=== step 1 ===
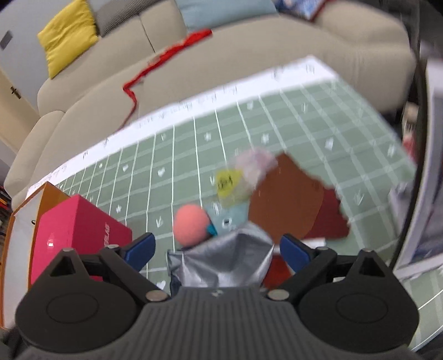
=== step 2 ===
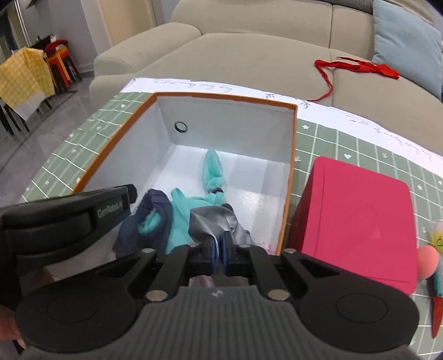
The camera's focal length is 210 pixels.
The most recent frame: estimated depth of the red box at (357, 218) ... 14 cm
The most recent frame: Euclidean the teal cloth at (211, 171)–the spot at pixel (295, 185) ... 13 cm
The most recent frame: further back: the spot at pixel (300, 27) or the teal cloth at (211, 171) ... the spot at pixel (300, 27)
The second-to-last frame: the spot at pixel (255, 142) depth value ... 32 cm
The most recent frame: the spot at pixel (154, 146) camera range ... 32 cm
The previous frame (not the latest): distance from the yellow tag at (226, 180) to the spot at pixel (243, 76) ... 33 cm
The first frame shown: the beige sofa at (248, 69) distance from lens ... 46 cm
